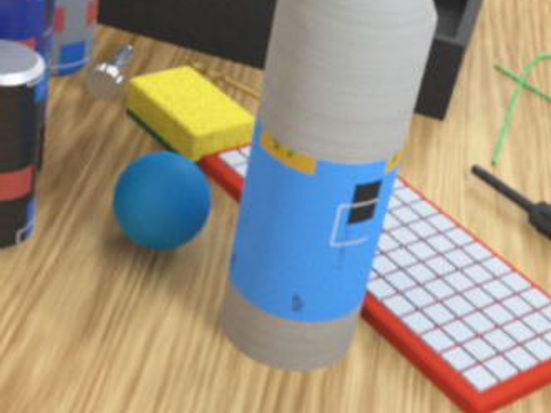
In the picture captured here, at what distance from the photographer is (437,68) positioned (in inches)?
39.63

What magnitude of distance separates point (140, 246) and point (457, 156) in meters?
0.306

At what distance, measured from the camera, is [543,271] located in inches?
34.28

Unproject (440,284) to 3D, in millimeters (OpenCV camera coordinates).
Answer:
(113, 53, 808)

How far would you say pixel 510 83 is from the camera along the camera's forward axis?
1.114 m

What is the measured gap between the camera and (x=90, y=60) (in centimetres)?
100.1

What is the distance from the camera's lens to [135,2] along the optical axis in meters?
1.052

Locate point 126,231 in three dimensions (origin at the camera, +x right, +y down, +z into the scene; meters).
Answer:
(-0.099, 0.016, 0.790)

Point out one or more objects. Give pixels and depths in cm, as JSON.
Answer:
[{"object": "bolt", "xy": [108, 77], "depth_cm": 95.1}, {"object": "screwdriver", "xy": [541, 214], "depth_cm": 89.9}]

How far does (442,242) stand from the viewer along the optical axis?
849mm

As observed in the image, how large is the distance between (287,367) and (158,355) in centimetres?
8.0

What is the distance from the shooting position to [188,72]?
3.146 ft

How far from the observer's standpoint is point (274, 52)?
645 millimetres

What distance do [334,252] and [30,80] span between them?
8.37 inches
